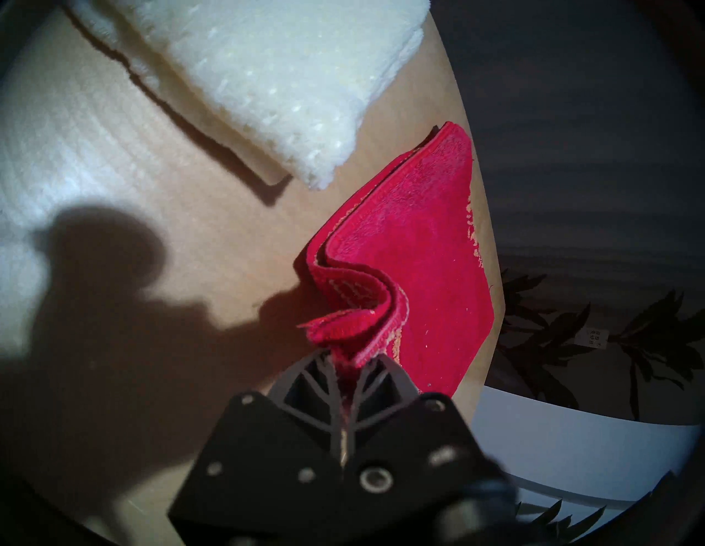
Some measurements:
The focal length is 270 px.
> Work out how far the spot at pixel (301, 134) is from the camera's viewpoint. Give it in m.
0.089
> How much farther away does the spot at pixel (211, 365) sit than the cream towel at (266, 76) (m)?
0.041
> Measured from the camera, is the spot at pixel (596, 320) farther than the spot at pixel (445, 160)? (Y/N)
Y
> What's the distance between the cream towel at (266, 76) and the spot at pixel (596, 320) (m)?
1.566
> Is the spot at pixel (185, 367) more distant from the camera than 0.2 metres? (Y/N)
N
> Tell me the depth offset from the spot at pixel (222, 100) to the spot at pixel (532, 283). Give it in m.
0.990
